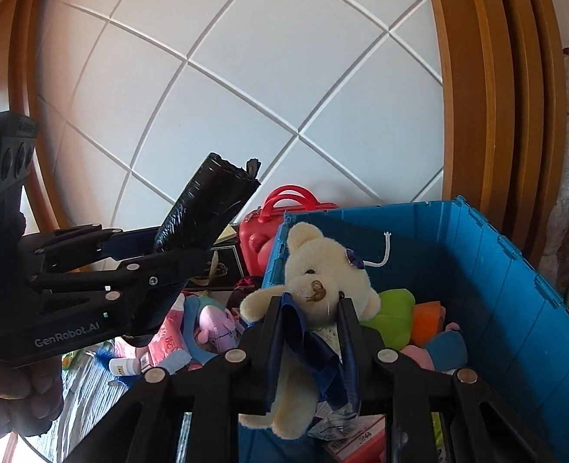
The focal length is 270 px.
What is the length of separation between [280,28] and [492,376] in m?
0.963

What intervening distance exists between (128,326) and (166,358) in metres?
0.498

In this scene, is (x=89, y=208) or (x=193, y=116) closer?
(x=193, y=116)

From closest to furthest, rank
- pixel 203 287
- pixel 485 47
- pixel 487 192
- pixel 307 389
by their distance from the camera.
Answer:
pixel 307 389, pixel 485 47, pixel 487 192, pixel 203 287

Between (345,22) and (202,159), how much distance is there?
1.970 feet

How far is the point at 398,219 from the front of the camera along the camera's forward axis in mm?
552

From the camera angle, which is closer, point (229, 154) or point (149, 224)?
point (229, 154)

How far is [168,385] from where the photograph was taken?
0.066 m

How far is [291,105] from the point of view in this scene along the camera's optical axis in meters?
0.706

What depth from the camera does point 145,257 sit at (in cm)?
13.3

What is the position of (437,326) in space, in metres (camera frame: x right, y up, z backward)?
(0.325, -0.205, -0.481)

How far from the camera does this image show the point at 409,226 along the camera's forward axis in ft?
1.822

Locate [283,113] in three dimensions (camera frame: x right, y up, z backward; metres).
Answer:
(-0.009, 0.341, -0.718)

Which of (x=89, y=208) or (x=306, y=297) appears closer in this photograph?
(x=306, y=297)

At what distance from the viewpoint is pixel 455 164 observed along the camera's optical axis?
622mm

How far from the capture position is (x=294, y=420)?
0.099m

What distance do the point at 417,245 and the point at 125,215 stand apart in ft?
3.274

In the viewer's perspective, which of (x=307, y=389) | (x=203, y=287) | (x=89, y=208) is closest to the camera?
(x=307, y=389)

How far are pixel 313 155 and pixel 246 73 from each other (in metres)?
0.318

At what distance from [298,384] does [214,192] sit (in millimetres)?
113

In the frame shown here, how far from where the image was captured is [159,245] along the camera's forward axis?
0.535ft

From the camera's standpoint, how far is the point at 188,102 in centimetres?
71.5

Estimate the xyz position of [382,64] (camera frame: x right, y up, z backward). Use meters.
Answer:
(0.270, 0.484, -0.620)
